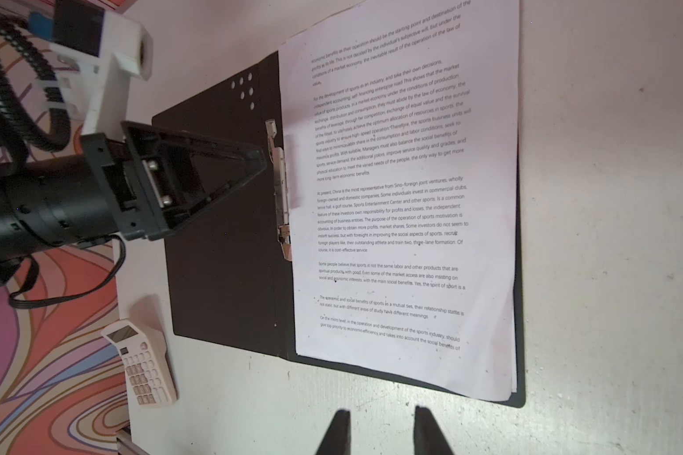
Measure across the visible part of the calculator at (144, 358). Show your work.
Actual size ≈ 14.2 cm
Endpoints: (125, 319), (169, 405)
Apparent size = √((169 - 125)² + (405 - 319)²) = 97 px
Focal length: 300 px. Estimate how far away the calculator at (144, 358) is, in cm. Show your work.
Distance from the camera = focal length × actual size / apparent size = 300 × 14.2 / 97 = 43.9 cm
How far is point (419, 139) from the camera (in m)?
0.24
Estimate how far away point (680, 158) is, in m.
0.17
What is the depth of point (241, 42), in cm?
33.8
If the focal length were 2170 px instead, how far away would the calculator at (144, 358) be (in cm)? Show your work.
Distance from the camera = focal length × actual size / apparent size = 2170 × 14.2 / 97 = 317.7 cm
